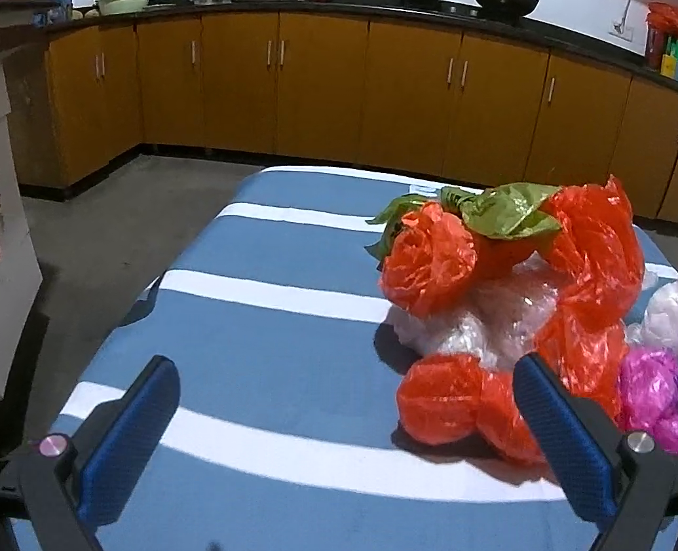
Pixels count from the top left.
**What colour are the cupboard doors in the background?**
The cupboard doors are brown.

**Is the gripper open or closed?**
It is open.

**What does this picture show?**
An open gripper is over a table with a blue and white striped cover, with a pile of crumpled red, white, green and purple plastic bags on the right and a row of cupboards behind.

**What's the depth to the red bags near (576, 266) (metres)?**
about 0.208 m

